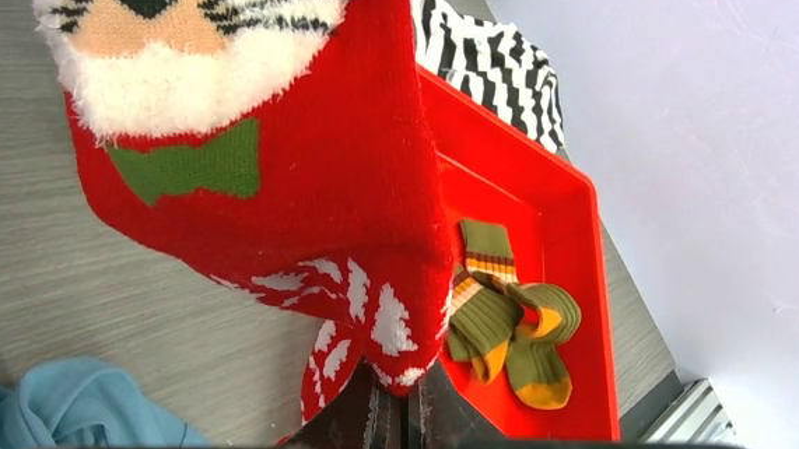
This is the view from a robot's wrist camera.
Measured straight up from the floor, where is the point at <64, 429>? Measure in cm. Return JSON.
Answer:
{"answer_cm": 4}
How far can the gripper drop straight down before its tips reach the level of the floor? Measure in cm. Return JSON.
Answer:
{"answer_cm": 28}
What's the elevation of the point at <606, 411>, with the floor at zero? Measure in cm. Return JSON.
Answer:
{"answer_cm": 8}
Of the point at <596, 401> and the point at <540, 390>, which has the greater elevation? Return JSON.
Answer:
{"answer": "point at <596, 401>"}
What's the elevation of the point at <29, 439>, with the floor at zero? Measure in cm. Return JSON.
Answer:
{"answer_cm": 5}
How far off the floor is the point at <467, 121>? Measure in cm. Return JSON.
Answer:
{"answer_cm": 6}
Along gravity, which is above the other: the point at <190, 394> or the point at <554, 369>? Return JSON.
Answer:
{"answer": "point at <554, 369>"}
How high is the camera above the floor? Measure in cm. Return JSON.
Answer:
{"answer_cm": 40}
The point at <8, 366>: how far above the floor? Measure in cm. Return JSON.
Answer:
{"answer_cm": 0}
